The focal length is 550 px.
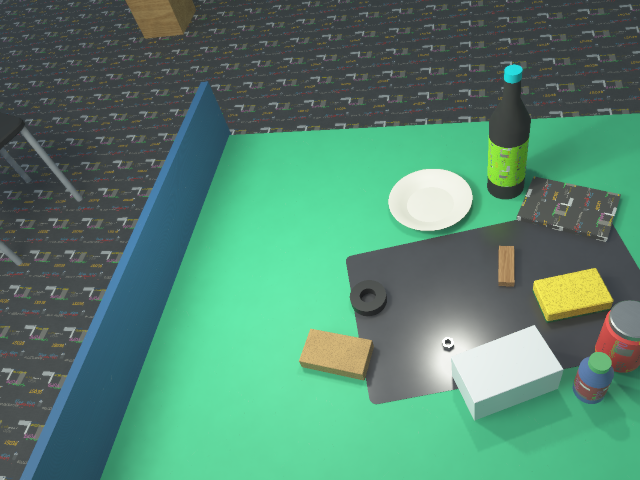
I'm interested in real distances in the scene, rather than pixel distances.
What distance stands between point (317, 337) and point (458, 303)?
276 mm

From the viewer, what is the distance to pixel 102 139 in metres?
2.798

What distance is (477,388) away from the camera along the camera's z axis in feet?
2.856

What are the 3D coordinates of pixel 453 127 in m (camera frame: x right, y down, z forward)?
(0.326, -0.274, 1.351)

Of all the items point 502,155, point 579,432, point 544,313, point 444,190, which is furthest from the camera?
point 444,190

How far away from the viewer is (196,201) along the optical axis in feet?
4.388

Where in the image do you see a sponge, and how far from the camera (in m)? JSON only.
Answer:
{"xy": [572, 295], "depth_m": 0.980}

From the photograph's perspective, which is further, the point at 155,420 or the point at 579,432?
the point at 155,420

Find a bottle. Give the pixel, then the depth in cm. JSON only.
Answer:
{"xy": [593, 378], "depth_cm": 83.6}

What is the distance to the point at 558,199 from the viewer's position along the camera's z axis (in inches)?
44.81

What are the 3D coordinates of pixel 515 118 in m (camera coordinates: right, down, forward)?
(0.362, -0.225, 1.026)

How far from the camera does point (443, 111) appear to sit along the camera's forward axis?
2.389 metres

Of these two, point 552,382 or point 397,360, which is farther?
point 397,360

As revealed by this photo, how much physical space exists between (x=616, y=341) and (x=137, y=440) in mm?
838

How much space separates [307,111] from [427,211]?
1.513 m

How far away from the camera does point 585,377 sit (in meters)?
0.846

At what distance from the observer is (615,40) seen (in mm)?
2435

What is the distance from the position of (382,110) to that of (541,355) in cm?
177.1

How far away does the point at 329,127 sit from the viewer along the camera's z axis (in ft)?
8.149
